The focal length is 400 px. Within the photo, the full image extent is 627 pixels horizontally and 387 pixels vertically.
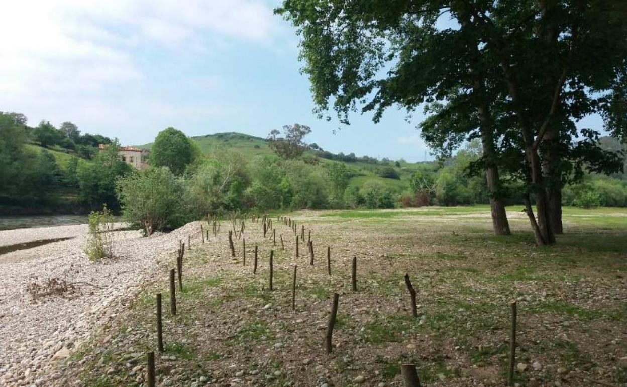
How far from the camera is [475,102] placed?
18672mm

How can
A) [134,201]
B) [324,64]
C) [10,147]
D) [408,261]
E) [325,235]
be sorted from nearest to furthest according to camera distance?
[408,261], [324,64], [325,235], [134,201], [10,147]

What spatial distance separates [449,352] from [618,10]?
13087 mm

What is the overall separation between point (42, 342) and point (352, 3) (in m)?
17.9

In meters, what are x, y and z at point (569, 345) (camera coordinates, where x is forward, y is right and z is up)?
(7.25, 4.62, -2.73)

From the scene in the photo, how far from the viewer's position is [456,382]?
6160 mm

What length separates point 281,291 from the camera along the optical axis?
11.9m

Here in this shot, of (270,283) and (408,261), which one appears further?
(408,261)

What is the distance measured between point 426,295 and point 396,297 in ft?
2.85

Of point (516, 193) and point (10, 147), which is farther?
point (10, 147)

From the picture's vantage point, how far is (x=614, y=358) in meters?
6.60

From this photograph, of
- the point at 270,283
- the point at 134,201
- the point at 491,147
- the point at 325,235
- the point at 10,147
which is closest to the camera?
the point at 270,283

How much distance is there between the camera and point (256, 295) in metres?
11.5

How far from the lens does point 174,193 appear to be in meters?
44.7

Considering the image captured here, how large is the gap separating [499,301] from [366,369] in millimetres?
5013

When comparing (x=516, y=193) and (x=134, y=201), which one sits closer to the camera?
(x=516, y=193)

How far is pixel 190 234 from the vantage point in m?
32.3

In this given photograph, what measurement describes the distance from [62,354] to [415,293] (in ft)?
27.5

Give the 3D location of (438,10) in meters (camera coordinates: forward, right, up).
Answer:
(19.58, 6.11, 8.92)

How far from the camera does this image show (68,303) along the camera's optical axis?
14.5m

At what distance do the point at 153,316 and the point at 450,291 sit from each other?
7920 millimetres

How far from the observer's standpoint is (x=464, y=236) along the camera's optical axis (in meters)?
24.1

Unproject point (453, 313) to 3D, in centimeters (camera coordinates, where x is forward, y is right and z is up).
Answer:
(922, 322, -275)
